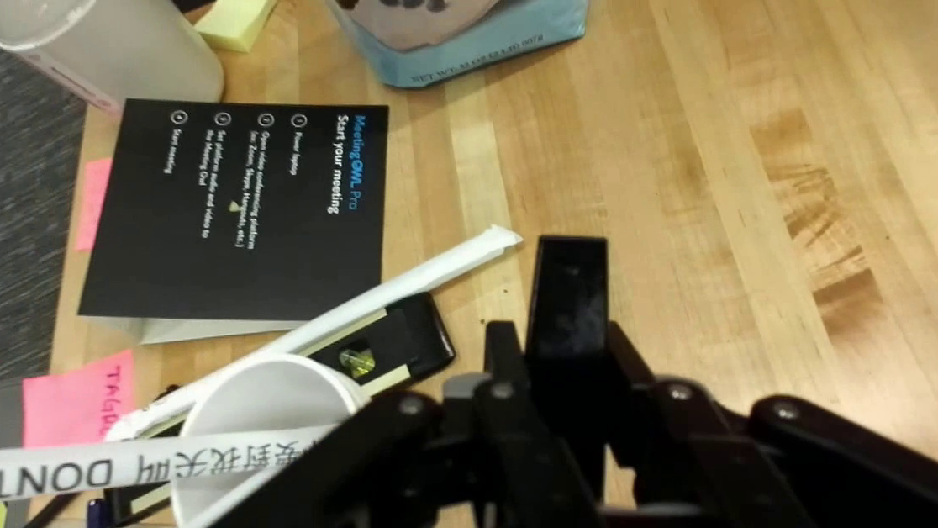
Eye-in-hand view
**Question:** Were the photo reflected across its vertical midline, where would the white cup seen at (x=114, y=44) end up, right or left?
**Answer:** Right

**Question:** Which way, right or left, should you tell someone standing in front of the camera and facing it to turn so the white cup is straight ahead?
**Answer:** Right

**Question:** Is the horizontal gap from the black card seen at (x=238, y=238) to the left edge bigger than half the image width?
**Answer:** No

